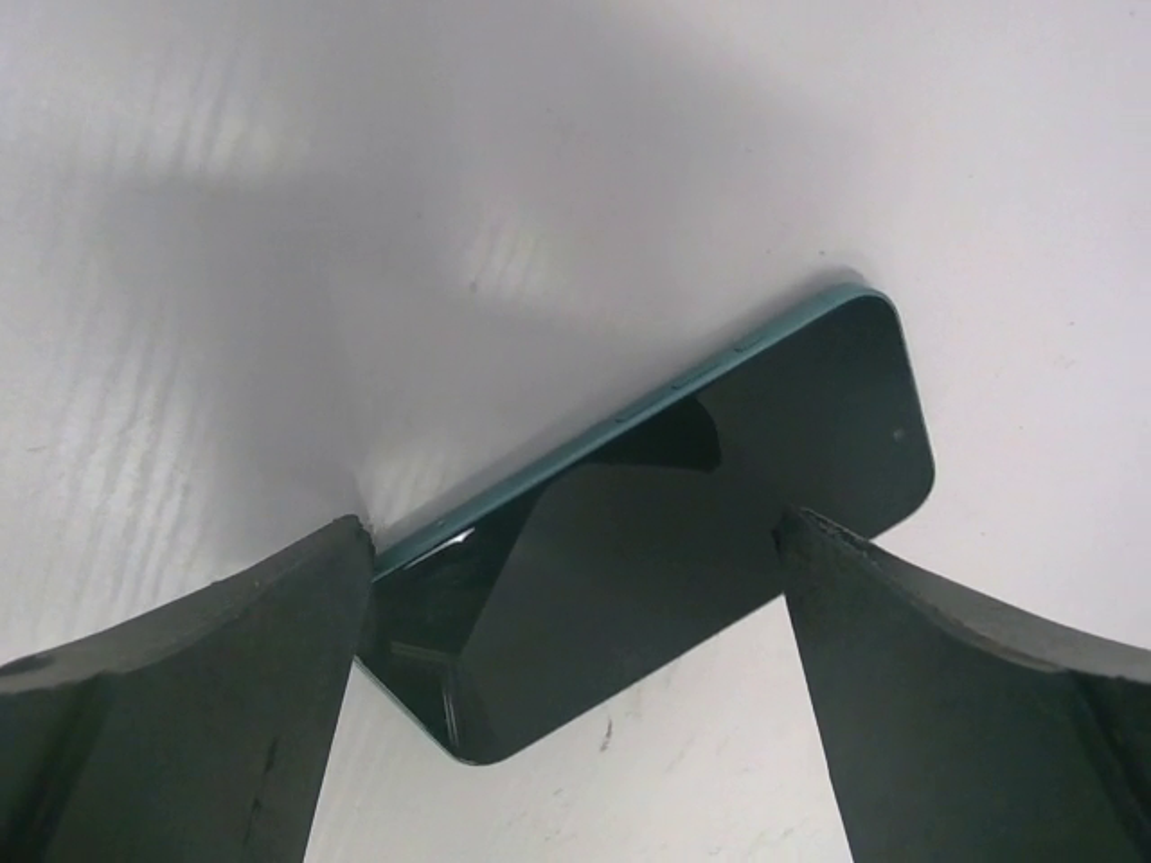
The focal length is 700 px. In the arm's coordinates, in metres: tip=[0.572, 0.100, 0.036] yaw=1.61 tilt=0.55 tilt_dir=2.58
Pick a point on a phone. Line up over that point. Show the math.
Phone: at (601, 561)
Where the gripper would land: (556, 499)
Gap right in the image ≈ 0.010 m
Gap up in the image ≈ -0.019 m
Image right, in the arm's axes = (cos(yaw), sin(yaw)) = (cos(1.61), sin(1.61)) = (-0.039, 0.999)
Image up, in the arm's axes = (-sin(yaw), cos(yaw)) = (-0.999, -0.039)
Move = gap right × image right + gap up × image up = 0.010 × (-0.039, 0.999) + (-0.019) × (-0.999, -0.039) = (0.019, 0.011) m
Goal = tip + move = (0.572, 0.100) + (0.019, 0.011) = (0.591, 0.111) m
Length of the move = √(0.019² + 0.011²) = 0.022 m
Lined up to begin with (within 0.02 m)? 0.022 ≥ 0.02, so no
